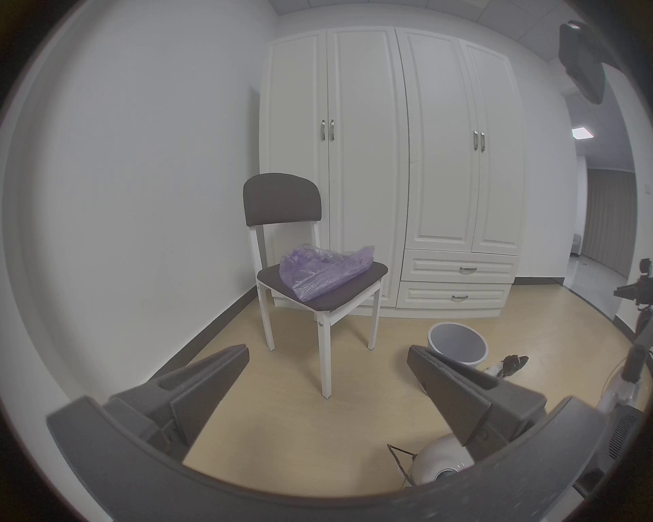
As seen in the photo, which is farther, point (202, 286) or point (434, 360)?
point (202, 286)

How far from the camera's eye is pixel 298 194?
735mm

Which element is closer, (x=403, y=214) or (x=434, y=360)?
(x=434, y=360)

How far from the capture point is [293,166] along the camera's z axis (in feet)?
2.794

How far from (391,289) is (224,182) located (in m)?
1.164

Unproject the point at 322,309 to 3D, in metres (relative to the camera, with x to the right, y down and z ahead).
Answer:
(-0.010, 0.116, 0.423)

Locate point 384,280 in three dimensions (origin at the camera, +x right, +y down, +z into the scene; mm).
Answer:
(326, 107, 962)

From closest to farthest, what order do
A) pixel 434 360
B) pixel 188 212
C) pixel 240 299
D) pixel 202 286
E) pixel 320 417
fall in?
pixel 434 360
pixel 320 417
pixel 188 212
pixel 202 286
pixel 240 299

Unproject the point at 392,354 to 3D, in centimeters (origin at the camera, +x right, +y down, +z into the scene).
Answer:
(31.5, 44.7, 75.7)

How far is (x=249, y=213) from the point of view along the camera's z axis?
0.586m

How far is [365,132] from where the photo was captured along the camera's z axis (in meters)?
0.731

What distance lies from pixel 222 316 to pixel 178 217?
0.612 metres

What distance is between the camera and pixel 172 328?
60.6 centimetres

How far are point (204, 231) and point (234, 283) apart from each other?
41.1cm

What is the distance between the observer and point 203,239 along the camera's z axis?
0.800 metres

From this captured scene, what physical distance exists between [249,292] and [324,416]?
39.03 inches

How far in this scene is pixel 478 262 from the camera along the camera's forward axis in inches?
31.87

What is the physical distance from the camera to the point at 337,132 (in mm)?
755

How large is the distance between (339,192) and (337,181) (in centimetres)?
5.7

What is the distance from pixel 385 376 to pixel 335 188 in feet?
2.962

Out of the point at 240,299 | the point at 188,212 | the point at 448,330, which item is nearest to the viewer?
the point at 448,330

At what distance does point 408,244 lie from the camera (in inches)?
34.28

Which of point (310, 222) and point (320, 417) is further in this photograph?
point (310, 222)
